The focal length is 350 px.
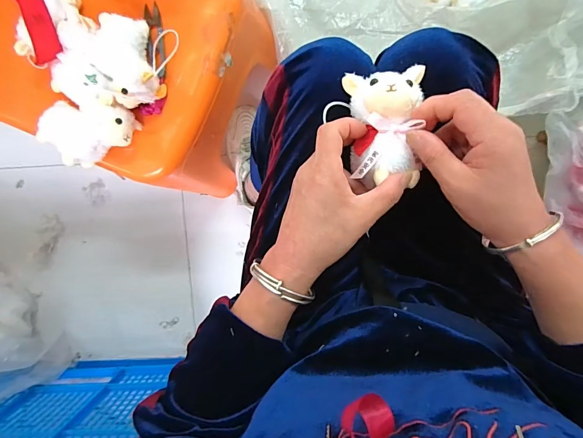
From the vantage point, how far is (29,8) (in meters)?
0.460

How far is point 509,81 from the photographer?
633 millimetres

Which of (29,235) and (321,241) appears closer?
(321,241)

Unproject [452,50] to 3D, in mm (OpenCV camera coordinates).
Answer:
(153, -159, 331)

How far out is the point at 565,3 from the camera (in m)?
0.601

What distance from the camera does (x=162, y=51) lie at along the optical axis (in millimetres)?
499

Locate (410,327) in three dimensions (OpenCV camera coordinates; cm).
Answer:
(11.1, 10.1, 32.7)

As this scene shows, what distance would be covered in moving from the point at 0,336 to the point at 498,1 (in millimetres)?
1195

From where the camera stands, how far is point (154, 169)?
1.734ft

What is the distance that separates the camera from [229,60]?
0.498 meters

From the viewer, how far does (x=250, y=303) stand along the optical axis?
32.1cm

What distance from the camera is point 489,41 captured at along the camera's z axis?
629 mm

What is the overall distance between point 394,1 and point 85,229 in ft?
2.730

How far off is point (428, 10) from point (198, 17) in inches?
14.83

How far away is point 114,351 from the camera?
0.890 m

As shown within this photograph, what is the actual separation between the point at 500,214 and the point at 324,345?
19.3 centimetres

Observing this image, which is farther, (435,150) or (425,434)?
(435,150)

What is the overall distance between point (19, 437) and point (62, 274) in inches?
13.87

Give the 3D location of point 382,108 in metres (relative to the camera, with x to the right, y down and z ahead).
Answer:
(0.079, -0.096, 0.308)

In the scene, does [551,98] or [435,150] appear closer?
[435,150]

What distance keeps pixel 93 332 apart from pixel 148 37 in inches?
29.11

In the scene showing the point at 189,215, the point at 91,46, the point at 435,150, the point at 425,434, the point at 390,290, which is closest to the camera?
the point at 425,434

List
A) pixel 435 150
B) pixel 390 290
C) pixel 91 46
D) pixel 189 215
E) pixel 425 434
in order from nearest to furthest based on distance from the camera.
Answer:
pixel 425 434
pixel 435 150
pixel 390 290
pixel 91 46
pixel 189 215
